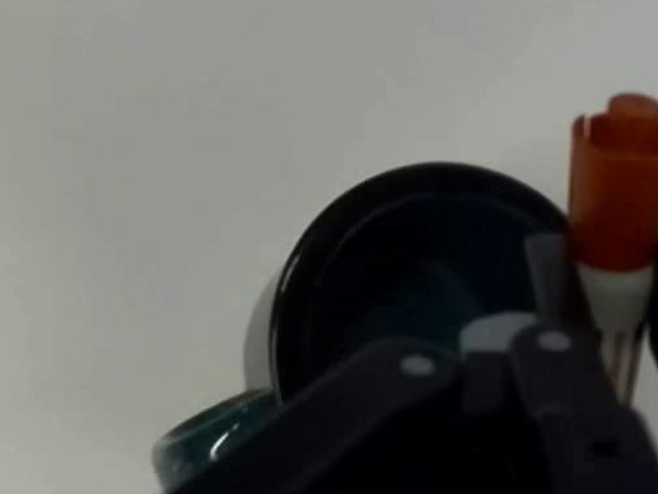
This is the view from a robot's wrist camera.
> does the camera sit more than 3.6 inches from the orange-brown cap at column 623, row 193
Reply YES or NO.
YES
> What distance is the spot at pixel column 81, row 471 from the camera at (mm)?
323 millimeters
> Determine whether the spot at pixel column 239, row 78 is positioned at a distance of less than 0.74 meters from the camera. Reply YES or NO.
YES
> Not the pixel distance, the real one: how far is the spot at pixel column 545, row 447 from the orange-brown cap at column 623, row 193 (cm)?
6.5 centimeters
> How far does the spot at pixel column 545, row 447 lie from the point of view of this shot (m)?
0.098 meters
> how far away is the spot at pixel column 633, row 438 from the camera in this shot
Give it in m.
0.097 meters
